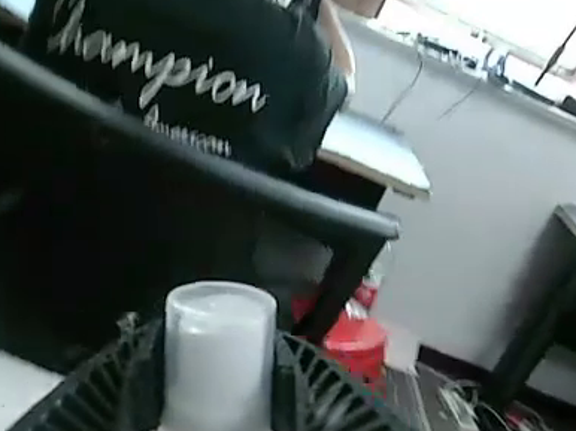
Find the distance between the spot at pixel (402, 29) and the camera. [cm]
217.2 centimetres.

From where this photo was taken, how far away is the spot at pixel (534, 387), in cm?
228.7 centimetres.

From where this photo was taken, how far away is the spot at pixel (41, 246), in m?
0.745 metres.

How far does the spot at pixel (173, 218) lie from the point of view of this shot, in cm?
68.3 centimetres.

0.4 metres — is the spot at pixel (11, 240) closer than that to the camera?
No.

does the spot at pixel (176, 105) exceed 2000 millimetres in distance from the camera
No.

